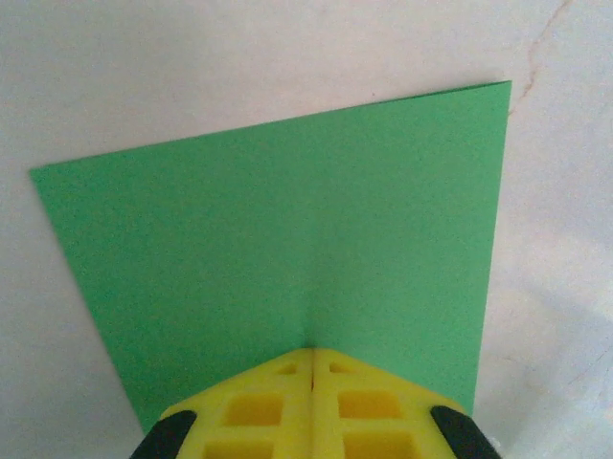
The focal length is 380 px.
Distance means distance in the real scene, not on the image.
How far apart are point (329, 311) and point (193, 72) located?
2.33 inches

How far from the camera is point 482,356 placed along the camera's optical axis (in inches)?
5.15

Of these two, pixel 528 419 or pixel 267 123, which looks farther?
pixel 528 419

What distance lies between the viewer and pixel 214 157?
6.6 cm

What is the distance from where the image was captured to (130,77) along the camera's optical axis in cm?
5.6

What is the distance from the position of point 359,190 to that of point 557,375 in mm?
150

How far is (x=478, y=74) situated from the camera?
8.6 centimetres

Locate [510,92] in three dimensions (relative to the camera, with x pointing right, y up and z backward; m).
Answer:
(0.050, 0.034, -0.093)

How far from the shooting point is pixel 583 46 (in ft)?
0.33

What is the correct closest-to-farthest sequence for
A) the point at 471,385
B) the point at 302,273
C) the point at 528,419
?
the point at 302,273 < the point at 471,385 < the point at 528,419

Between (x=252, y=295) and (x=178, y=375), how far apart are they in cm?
2.3

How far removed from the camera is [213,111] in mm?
63

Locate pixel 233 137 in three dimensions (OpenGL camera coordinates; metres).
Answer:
(-0.013, 0.016, -0.066)

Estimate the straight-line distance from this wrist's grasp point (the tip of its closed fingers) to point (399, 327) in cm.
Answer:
2.8

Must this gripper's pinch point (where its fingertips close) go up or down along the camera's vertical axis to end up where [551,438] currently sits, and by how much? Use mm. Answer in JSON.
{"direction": "down", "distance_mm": 71}

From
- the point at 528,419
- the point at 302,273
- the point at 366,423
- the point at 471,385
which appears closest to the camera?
the point at 366,423

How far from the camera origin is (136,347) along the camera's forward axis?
0.236 ft

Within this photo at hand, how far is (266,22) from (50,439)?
0.09 metres

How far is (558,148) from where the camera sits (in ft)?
0.36

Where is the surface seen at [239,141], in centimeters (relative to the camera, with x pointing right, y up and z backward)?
(-1.2, 1.6, -6.7)

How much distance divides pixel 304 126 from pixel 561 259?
114mm

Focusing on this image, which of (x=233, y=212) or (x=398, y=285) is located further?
(x=398, y=285)

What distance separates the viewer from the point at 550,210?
0.12m

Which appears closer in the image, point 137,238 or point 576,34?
point 137,238

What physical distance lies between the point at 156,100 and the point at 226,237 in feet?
0.09

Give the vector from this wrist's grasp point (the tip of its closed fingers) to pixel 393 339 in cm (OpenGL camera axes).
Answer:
(2.3, 0.4, -1.2)

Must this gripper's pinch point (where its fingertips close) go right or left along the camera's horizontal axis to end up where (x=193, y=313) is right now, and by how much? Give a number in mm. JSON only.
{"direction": "left", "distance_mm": 24}
